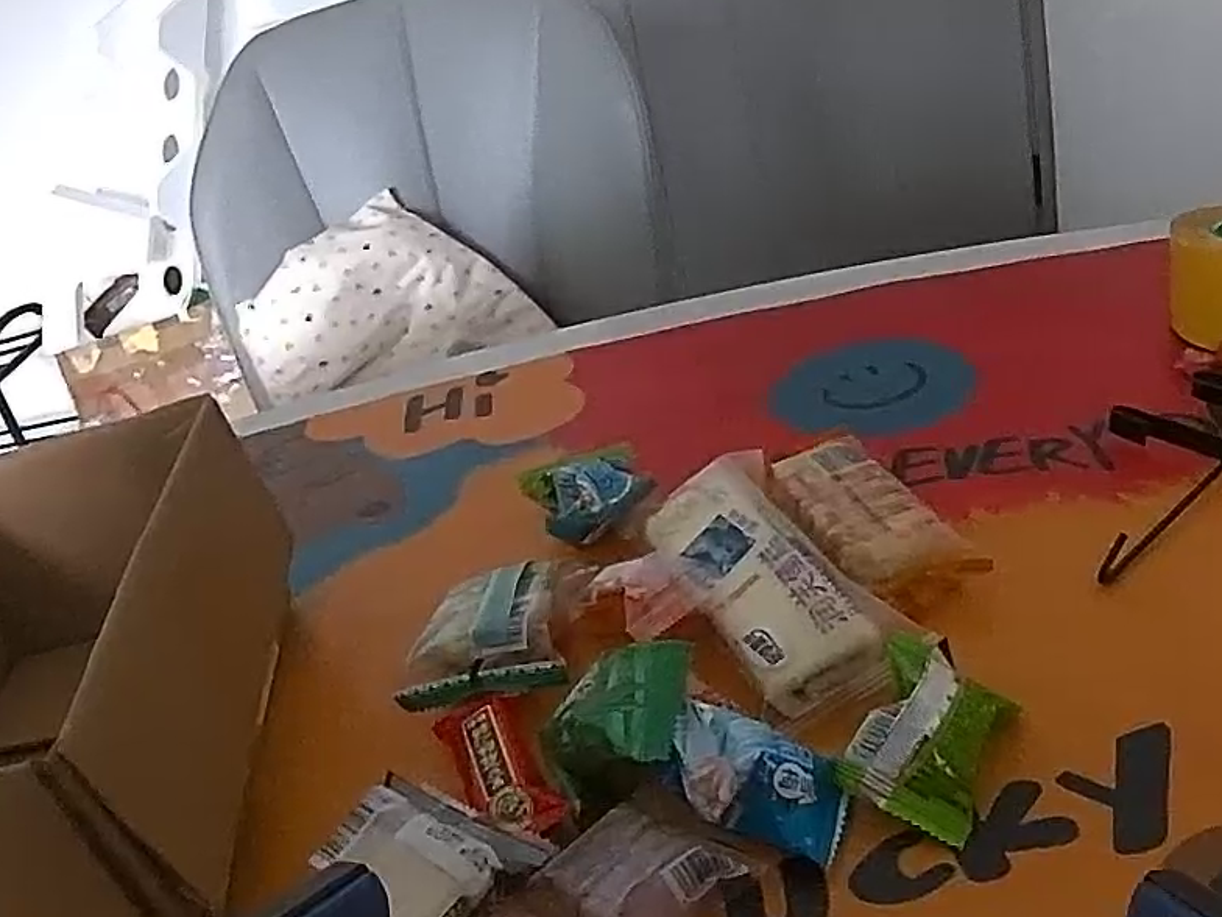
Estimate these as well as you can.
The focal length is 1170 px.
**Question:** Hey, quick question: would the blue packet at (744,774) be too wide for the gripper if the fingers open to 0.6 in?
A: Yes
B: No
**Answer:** A: Yes

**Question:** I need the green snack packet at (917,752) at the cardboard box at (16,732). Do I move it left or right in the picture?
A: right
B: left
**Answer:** B: left

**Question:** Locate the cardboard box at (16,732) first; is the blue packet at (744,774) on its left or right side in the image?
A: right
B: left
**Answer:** A: right

